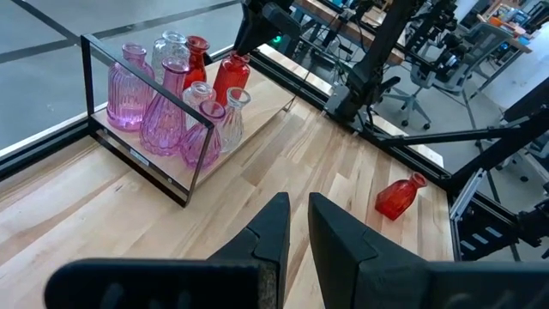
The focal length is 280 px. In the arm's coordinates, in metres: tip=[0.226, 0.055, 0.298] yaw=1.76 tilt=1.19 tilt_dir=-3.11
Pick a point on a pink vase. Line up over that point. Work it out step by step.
Pink vase: at (163, 127)
Spot straight below the gripper: below the image
Offset right in the image ≈ -0.104 m
Offset up in the image ≈ 0.254 m
Image right, in the arm's axes = (cos(yaw), sin(yaw)) = (cos(1.76), sin(1.76)) = (-0.188, 0.982)
Image up, in the arm's axes = (-sin(yaw), cos(yaw)) = (-0.982, -0.188)
Move = offset right × image right + offset up × image up = -0.104 × (-0.188, 0.982) + 0.254 × (-0.982, -0.188) = (-0.230, -0.150) m
Target = tip + move = (0.226, 0.055) + (-0.230, -0.150) = (-0.004, -0.095) m
Distance to move = √((-0.230)² + (-0.150)²) = 0.275 m
Lined up already (within 0.02 m)? 0.275 ≥ 0.02, so no
